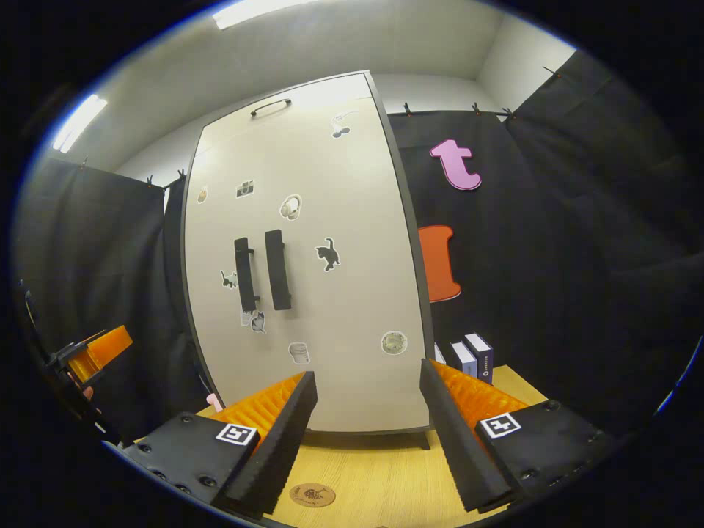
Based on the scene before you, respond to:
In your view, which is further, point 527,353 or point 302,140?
point 527,353

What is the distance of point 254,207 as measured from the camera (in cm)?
41.3

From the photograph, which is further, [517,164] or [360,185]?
[517,164]

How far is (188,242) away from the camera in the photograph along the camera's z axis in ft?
1.475

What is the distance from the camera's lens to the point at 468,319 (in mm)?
787

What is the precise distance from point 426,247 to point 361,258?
51.0cm

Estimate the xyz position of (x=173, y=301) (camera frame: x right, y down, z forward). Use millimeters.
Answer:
(-949, 218, 967)

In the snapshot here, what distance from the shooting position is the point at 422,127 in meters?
0.843

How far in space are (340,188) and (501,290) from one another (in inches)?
29.34

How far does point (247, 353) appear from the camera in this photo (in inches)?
15.47

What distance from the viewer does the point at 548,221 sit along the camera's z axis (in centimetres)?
70.5

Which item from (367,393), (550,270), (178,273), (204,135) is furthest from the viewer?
(178,273)

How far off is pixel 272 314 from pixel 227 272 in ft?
0.439

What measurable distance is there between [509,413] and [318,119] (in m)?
0.558

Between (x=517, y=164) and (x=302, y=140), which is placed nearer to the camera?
(x=302, y=140)

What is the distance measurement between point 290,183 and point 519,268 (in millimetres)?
854

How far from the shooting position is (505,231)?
755 millimetres

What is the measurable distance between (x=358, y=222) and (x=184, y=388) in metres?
1.341

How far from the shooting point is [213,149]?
46.2 centimetres

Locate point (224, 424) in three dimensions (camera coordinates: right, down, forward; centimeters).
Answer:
(-5.4, 7.5, 6.5)

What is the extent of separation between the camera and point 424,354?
34.3 cm

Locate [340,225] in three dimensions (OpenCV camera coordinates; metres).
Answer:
(-0.019, -0.071, 0.378)

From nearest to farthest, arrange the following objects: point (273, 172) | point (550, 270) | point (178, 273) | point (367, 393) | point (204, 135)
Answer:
point (367, 393), point (273, 172), point (204, 135), point (550, 270), point (178, 273)
